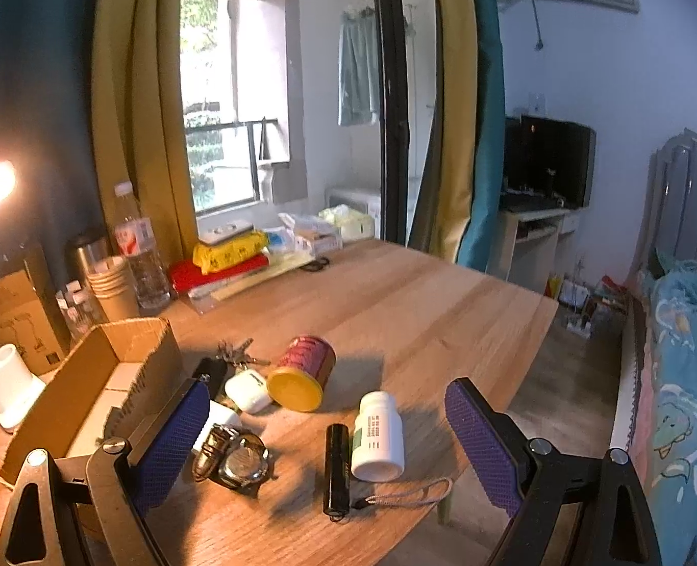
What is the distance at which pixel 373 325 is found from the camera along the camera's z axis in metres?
0.43

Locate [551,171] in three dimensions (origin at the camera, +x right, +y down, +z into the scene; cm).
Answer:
(108.8, -59.5, 134.2)

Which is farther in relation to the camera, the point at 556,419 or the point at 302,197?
the point at 302,197

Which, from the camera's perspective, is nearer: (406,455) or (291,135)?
(406,455)

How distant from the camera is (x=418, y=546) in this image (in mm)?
632

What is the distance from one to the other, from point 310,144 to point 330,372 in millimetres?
2341

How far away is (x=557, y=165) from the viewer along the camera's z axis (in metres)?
1.32

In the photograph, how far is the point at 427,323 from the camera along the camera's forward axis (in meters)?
0.43

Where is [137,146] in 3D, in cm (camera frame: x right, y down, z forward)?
(-35.9, -24.1, 41.6)

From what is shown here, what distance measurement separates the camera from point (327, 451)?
0.24 m

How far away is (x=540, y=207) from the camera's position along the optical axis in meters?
1.14

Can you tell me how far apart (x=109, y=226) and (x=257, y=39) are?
228.8cm

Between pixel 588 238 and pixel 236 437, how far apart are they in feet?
6.88

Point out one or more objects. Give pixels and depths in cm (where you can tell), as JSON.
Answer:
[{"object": "yellow lid", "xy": [301, 378], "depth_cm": 27.6}, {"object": "black flashlight", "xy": [337, 470], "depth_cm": 22.0}, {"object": "white pill bottle", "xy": [378, 437], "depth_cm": 22.4}, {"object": "white earbud case", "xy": [248, 391], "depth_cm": 29.6}, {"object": "cardboard box", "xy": [92, 391], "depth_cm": 27.3}, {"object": "bed", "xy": [689, 366]}]

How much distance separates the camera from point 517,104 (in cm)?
151.1

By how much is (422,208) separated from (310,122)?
1.57m

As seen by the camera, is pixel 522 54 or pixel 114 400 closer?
pixel 114 400

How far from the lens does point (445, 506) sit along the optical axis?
0.62 metres
